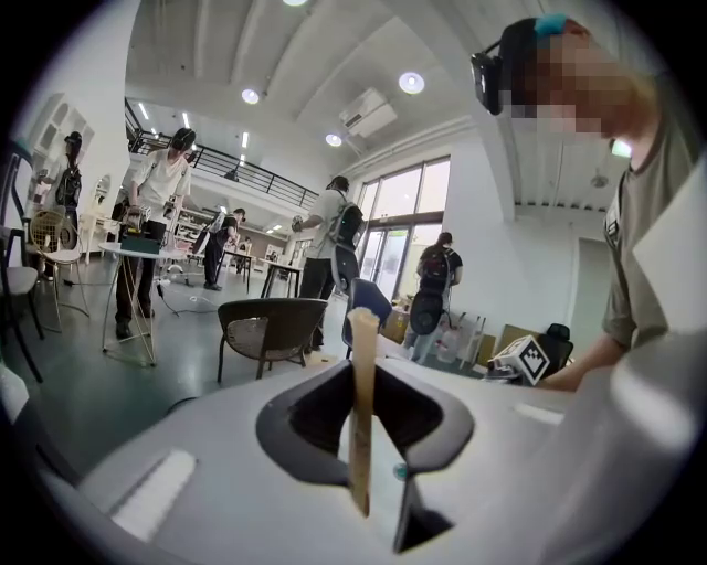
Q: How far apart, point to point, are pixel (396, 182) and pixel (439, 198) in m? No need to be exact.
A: roughly 1.7m
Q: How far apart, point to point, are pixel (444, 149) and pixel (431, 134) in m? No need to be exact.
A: roughly 0.5m
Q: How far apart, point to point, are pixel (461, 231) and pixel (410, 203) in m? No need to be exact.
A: roughly 1.8m
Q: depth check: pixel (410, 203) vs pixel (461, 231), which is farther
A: Pixel (410, 203).
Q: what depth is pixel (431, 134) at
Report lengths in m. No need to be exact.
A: Somewhere near 2.9m.
